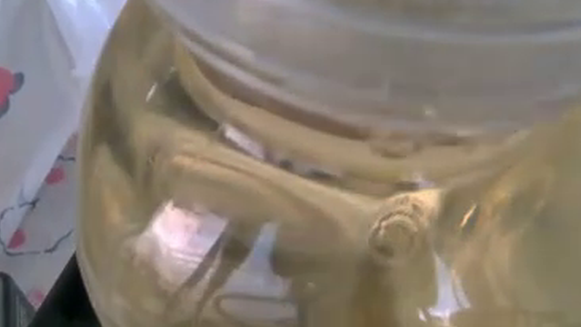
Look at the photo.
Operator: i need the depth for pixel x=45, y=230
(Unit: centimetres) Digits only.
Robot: 29.3
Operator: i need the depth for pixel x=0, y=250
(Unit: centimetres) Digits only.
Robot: 27.5
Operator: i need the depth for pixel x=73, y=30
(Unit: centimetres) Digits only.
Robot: 27.1
